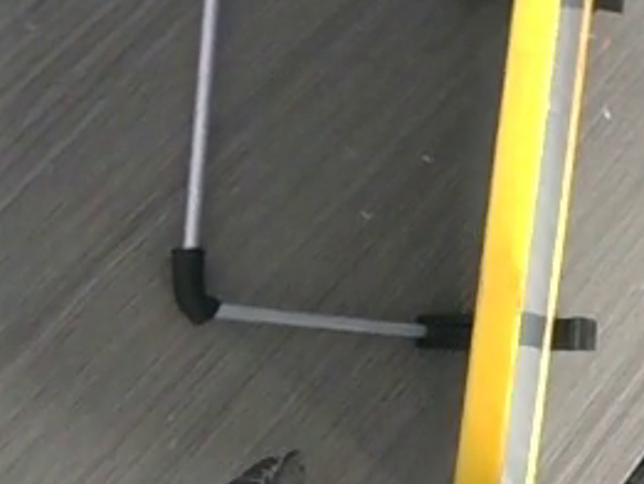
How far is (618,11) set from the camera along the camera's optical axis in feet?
1.495

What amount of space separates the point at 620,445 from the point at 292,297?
0.570 ft

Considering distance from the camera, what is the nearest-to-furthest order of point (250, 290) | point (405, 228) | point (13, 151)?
point (13, 151) < point (250, 290) < point (405, 228)

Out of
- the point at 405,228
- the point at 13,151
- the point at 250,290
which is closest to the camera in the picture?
the point at 13,151

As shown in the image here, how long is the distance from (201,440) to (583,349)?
16.3cm

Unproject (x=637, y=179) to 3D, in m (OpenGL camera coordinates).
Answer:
(0.140, 0.028, -0.464)

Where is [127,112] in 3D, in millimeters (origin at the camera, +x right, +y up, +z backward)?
(-60, 41, -362)

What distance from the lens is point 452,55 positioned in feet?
1.376

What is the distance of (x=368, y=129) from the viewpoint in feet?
1.317

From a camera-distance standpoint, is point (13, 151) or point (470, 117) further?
point (470, 117)

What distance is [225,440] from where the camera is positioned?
0.374 metres

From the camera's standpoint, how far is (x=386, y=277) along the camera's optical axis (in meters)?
0.404

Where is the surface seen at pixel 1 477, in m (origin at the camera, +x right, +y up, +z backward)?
(-0.097, -0.073, -0.341)

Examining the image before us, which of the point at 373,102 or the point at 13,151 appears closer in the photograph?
the point at 13,151

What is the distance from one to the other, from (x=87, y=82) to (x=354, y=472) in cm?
16.4

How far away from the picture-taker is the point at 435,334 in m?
0.413

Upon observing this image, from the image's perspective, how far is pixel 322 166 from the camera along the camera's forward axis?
0.393m

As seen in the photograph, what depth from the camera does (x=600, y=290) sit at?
1.488ft

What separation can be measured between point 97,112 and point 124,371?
0.272 feet

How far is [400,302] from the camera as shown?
0.407m

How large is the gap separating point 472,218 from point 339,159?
62 mm

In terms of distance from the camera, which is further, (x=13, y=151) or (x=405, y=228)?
(x=405, y=228)

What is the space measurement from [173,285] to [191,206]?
0.088 ft
